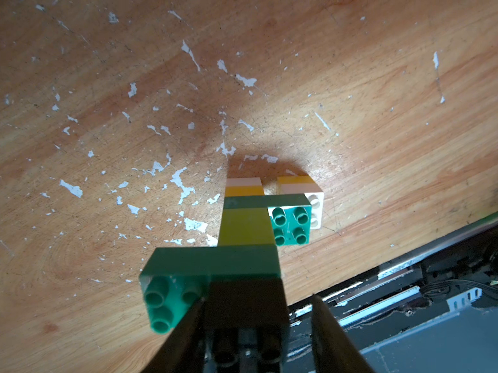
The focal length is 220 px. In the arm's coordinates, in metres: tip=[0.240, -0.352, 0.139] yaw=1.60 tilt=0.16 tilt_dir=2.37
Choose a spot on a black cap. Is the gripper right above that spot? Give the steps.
Black cap: at (245, 305)
Where the gripper would land: (255, 308)
Gap right in the picture ≈ -0.005 m
Gap up in the picture ≈ 0.013 m
Picture right, in the arm's axes = (cos(yaw), sin(yaw)) = (cos(1.60), sin(1.60)) = (-0.029, 1.000)
Picture up, in the arm's axes = (-sin(yaw), cos(yaw)) = (-1.000, -0.029)
Move = gap right · picture right + gap up · picture up = -0.005 · (-0.029, 1.000) + 0.013 · (-1.000, -0.029) = (-0.013, -0.005) m
New position = tip + move = (0.240, -0.352) + (-0.013, -0.005) = (0.227, -0.357) m
Distance to move = √((-0.013)² + (-0.005)²) = 0.014 m
Lined up (within 0.02 m)? 0.014 < 0.02, so yes
